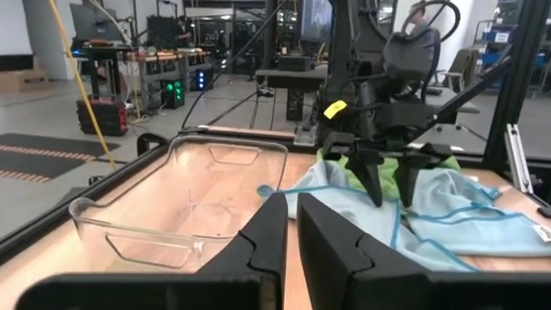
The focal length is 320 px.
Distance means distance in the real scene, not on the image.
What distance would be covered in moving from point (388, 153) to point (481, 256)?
0.173 m

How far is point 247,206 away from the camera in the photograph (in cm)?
51.0

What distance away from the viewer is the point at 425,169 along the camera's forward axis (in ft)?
1.923

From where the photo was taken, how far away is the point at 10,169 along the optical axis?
2597 millimetres

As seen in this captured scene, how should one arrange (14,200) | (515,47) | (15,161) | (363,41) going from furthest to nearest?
(15,161), (14,200), (515,47), (363,41)

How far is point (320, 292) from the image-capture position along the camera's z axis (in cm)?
7.9

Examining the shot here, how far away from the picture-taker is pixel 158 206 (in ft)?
1.626

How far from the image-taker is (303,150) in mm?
762

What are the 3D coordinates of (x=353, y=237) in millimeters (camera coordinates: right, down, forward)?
(18, 19, 73)

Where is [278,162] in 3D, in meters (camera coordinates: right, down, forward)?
(0.006, 0.017, 0.703)

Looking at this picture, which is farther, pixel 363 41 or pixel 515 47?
pixel 515 47

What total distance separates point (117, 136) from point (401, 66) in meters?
3.827

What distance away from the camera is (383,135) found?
45.7 centimetres

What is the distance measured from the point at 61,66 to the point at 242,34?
141.63 inches

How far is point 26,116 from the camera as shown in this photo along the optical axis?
13.797 ft

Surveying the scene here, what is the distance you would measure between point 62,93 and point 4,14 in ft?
5.099

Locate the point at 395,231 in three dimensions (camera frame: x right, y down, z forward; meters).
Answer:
(0.159, 0.102, 0.433)

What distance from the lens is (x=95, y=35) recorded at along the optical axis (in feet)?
13.287

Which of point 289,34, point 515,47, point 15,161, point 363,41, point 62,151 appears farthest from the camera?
point 62,151

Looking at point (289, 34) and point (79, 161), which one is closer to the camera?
point (289, 34)

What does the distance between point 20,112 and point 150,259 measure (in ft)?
17.801

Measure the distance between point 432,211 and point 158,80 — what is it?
5.243 m
